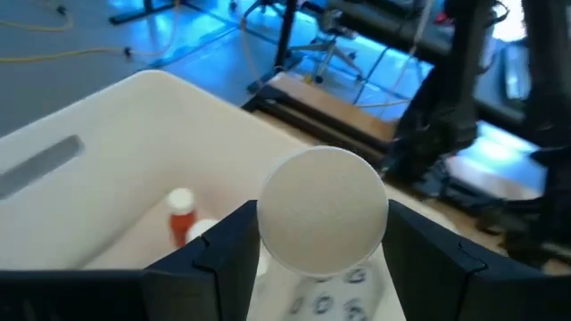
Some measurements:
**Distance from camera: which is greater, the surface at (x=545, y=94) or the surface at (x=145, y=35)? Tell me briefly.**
Probably the surface at (x=145, y=35).

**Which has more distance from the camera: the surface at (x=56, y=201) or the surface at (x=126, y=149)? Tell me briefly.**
Farther: the surface at (x=126, y=149)

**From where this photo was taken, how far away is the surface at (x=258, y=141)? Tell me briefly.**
The depth is 29 centimeters.

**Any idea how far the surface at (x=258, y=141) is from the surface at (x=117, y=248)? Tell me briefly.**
That's roughly 24 centimeters.

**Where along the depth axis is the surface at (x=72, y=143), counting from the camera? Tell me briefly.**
About 27 centimeters.

